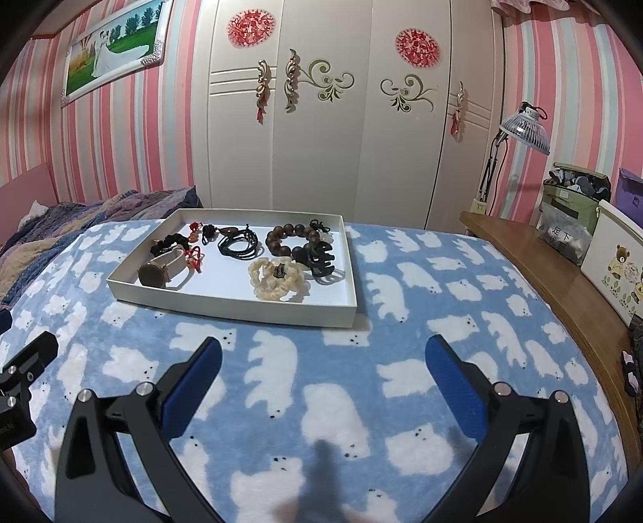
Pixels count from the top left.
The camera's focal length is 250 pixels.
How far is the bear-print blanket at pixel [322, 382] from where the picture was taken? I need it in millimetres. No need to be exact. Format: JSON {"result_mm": 211}
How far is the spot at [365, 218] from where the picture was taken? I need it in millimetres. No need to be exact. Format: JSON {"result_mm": 1227}
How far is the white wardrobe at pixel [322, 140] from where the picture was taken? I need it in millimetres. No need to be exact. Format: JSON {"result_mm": 1006}
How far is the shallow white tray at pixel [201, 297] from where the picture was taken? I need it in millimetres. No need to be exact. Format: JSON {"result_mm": 242}
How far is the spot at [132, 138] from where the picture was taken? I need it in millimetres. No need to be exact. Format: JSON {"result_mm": 1318}
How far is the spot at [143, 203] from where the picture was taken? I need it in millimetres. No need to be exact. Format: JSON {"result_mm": 1131}
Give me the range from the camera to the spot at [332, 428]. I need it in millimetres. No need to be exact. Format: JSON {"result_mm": 173}
